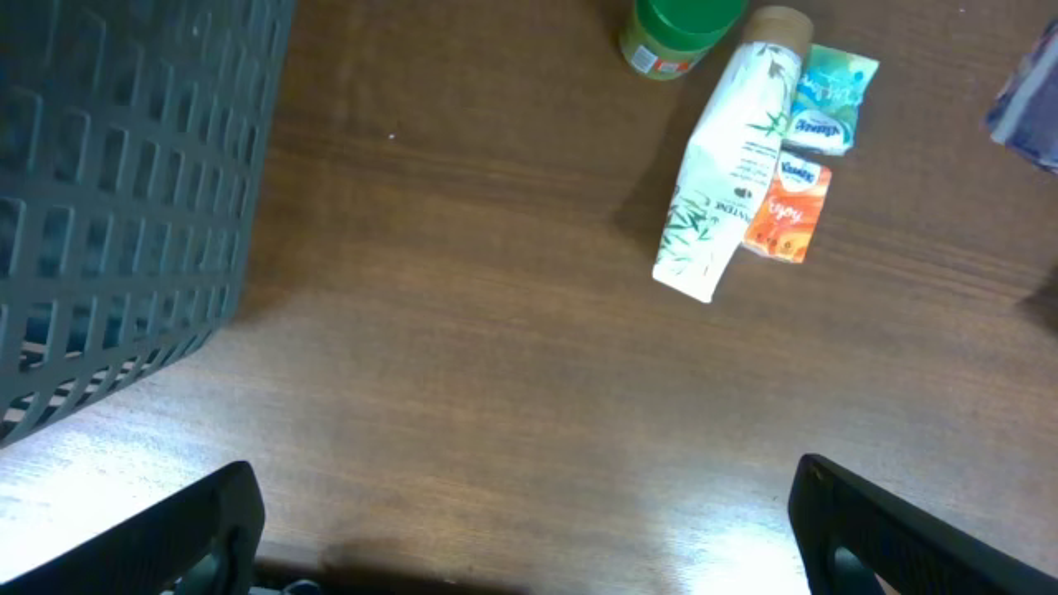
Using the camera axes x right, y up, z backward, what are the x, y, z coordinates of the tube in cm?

(14.5, 11.4, -37.8)

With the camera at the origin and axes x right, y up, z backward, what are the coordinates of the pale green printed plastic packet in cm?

(22.5, 16.6, -38.9)

